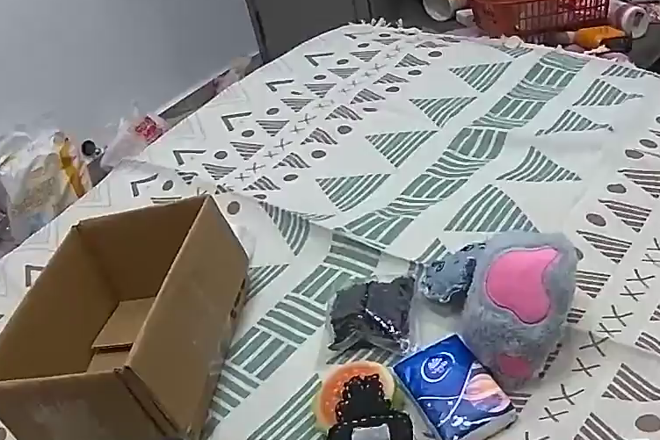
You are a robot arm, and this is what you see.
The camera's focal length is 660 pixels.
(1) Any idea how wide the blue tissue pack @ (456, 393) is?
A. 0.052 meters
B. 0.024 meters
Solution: A
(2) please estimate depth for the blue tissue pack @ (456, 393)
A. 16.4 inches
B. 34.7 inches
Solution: A
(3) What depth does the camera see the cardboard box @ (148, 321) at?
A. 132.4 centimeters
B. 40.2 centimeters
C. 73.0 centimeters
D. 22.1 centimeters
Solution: B
